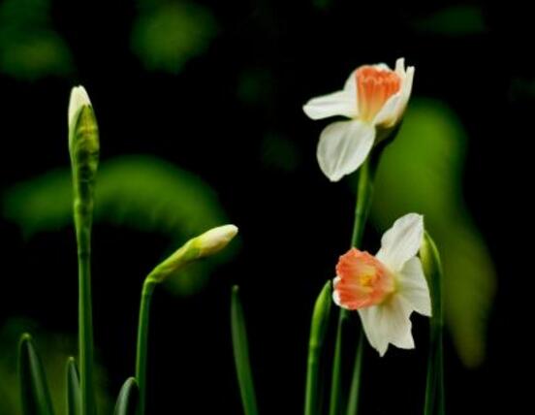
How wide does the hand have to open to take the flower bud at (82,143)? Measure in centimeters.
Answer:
1.6 centimeters
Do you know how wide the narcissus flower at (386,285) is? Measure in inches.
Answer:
2.8 inches
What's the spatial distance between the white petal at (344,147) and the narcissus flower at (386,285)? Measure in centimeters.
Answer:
8.9 centimeters
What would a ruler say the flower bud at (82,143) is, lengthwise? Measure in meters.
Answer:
0.061 meters
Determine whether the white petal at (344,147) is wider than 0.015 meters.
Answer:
yes
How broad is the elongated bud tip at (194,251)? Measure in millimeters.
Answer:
12 millimeters
